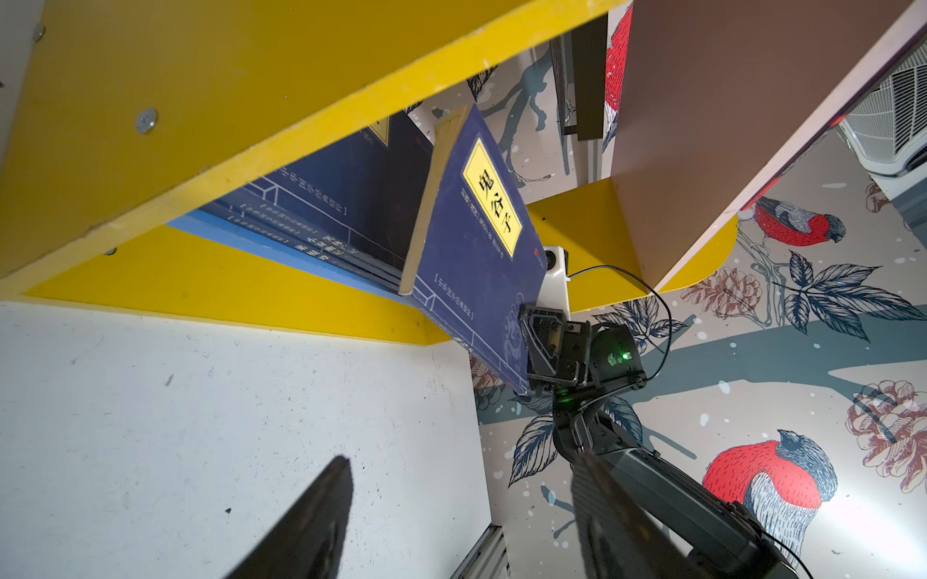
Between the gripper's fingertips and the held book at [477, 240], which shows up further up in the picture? In the picture, the held book at [477, 240] appears further up.
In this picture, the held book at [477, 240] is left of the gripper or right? My answer: right.
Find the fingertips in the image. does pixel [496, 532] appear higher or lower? Pixel [496, 532] is lower in the image.
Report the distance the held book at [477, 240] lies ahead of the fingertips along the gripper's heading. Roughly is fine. Roughly 0.15 meters ahead of the tips.
